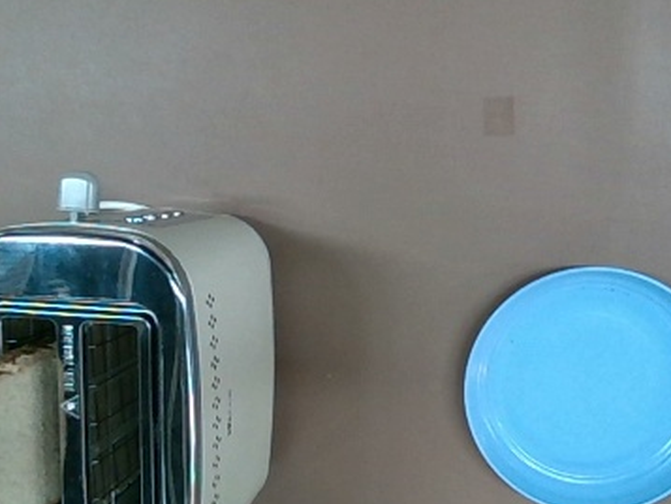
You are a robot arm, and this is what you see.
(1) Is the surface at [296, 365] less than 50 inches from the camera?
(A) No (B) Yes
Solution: (B)
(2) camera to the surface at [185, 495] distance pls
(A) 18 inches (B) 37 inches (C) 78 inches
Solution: (A)
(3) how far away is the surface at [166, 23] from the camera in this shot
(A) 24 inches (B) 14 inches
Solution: (A)
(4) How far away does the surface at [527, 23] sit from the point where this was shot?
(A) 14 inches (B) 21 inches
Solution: (B)
